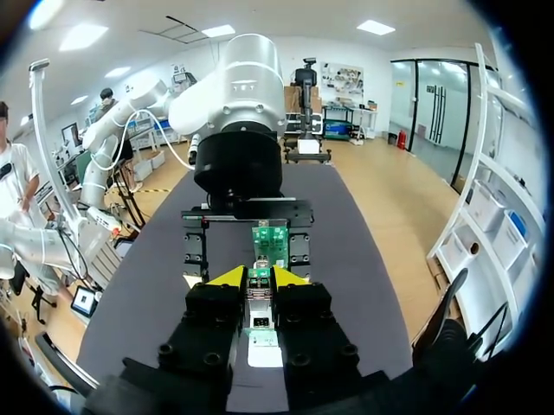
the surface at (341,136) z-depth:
3.51 meters.
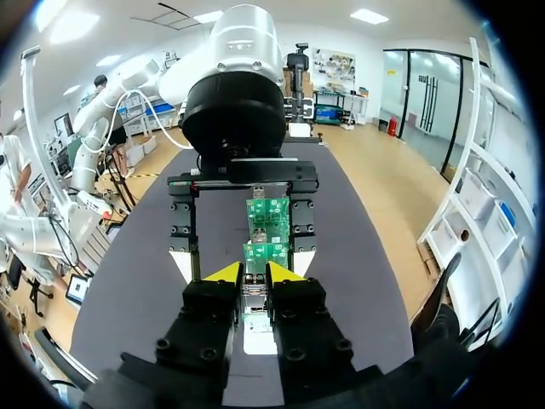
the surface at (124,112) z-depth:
3.00 meters.
